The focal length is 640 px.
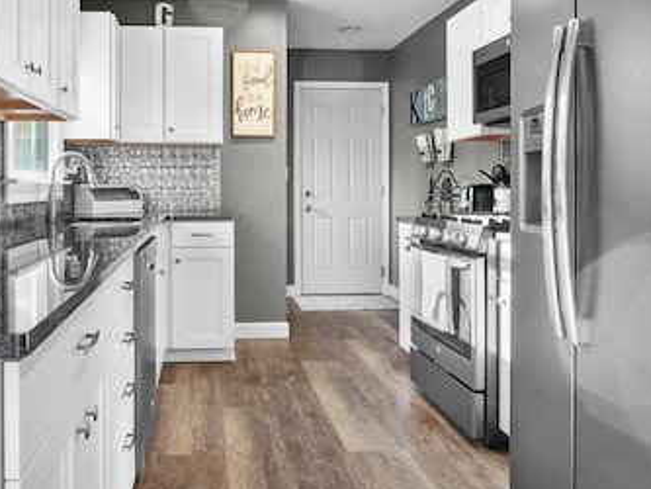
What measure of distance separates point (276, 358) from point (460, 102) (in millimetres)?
1910

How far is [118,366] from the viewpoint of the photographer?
176 cm

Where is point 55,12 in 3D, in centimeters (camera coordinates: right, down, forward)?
(-96, -83, 211)

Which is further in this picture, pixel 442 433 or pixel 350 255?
pixel 350 255

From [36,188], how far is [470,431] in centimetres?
236

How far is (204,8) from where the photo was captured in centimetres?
432

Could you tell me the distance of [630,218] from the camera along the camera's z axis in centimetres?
155

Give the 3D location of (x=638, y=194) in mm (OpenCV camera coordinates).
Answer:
(686, -119, 1527)

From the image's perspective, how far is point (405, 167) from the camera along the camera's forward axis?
5.96 m

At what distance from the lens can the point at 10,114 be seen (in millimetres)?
2490

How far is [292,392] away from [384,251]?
10.3 feet

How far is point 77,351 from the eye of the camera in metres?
1.17

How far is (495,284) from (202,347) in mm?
1898

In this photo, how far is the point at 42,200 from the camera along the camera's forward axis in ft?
10.8

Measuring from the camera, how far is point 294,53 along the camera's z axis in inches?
240

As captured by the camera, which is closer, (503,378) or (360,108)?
(503,378)

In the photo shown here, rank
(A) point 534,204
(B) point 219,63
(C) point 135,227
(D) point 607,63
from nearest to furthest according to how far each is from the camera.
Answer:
1. (D) point 607,63
2. (A) point 534,204
3. (C) point 135,227
4. (B) point 219,63

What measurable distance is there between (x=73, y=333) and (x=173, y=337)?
2798 millimetres

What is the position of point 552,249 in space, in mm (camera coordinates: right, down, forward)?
(558, 4, 1705)

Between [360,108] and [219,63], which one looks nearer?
[219,63]

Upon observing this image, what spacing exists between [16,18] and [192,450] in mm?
1788

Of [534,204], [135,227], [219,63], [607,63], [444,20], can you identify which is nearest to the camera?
[607,63]

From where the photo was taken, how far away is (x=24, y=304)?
94 cm
